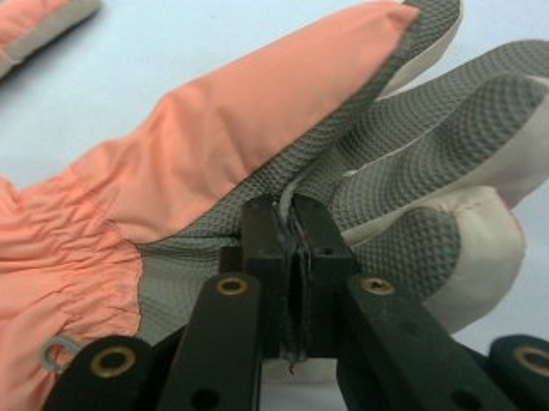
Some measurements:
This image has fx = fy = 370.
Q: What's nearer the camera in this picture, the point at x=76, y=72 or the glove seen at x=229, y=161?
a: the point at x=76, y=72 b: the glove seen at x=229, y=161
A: b
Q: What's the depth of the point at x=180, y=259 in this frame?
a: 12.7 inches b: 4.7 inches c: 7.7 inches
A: b
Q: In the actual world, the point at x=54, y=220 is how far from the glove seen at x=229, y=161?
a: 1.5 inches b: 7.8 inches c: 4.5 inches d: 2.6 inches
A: d
